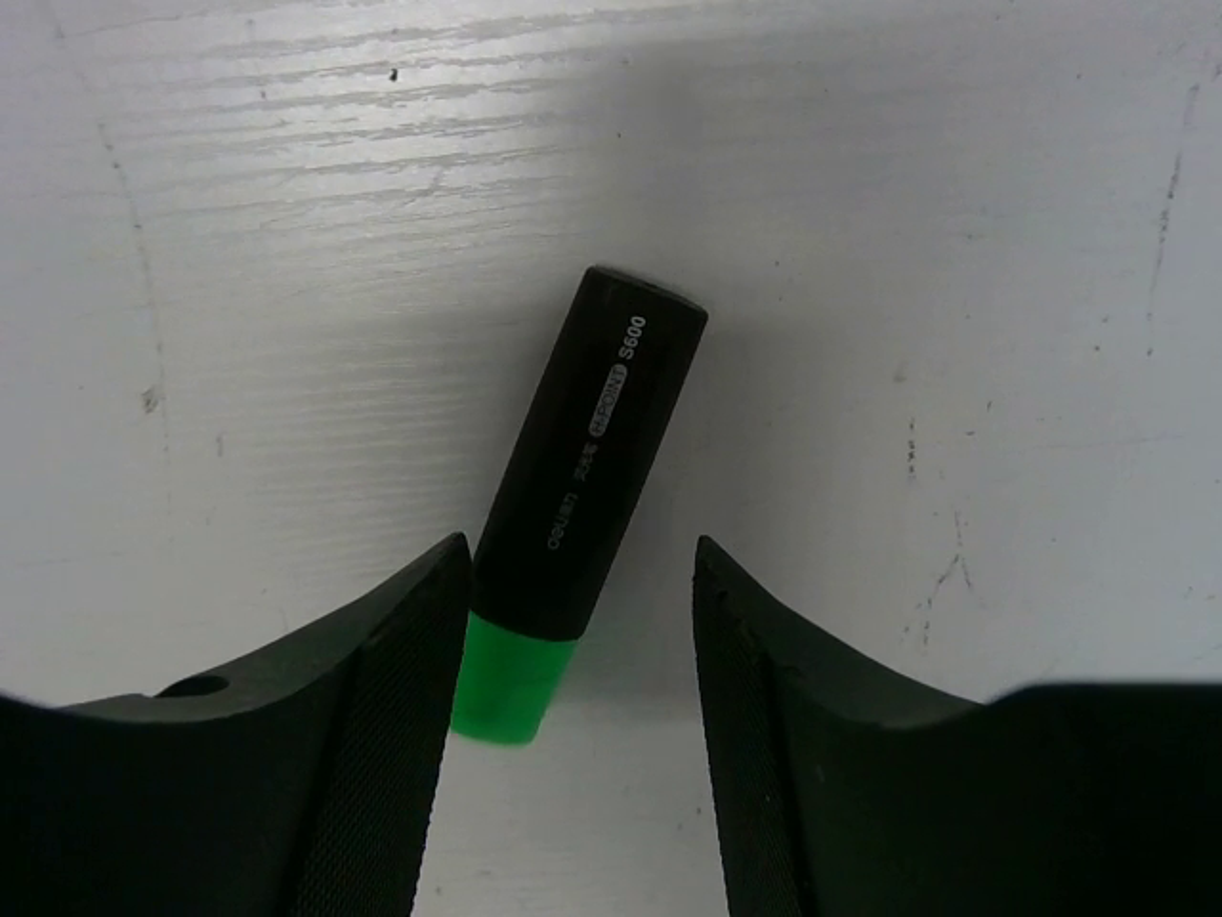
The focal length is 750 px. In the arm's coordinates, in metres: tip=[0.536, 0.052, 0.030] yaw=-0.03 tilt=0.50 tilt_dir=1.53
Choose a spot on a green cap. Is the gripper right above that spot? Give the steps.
Green cap: pixel (510, 673)
Spot straight below the gripper: (580, 553)
Offset right in the image ≈ -0.014 m
Offset up in the image ≈ -0.025 m
Image right, in the arm's axes = (cos(yaw), sin(yaw)) = (cos(-0.03), sin(-0.03)) = (1.000, -0.030)
Image up, in the arm's axes = (-sin(yaw), cos(yaw)) = (0.030, 1.000)
Move = offset right × image right + offset up × image up = -0.014 × (1.000, -0.030) + (-0.025) × (0.030, 1.000) = (-0.015, -0.025) m
Goal = tip + move = (0.536, 0.052) + (-0.015, -0.025) = (0.521, 0.027) m
Length of the move = √((-0.015)² + (-0.025)²) = 0.029 m
Lined up (within 0.02 m)? 0.029 ≥ 0.02, so no
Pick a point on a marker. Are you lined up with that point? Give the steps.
Marker: pixel (631, 335)
Spot straight below the gripper: (580, 553)
Offset right in the image ≈ 0.010 m
Offset up in the image ≈ 0.044 m
Image right, in the arm's axes = (cos(yaw), sin(yaw)) = (cos(-0.03), sin(-0.03)) = (1.000, -0.030)
Image up, in the arm's axes = (-sin(yaw), cos(yaw)) = (0.030, 1.000)
Move = offset right × image right + offset up × image up = 0.010 × (1.000, -0.030) + 0.044 × (0.030, 1.000) = (0.011, 0.044) m
Goal = tip + move = (0.536, 0.052) + (0.011, 0.044) = (0.547, 0.096) m
Length of the move = √(0.011² + 0.044²) = 0.045 m
Lined up (within 0.02 m)? 0.045 ≥ 0.02, so no
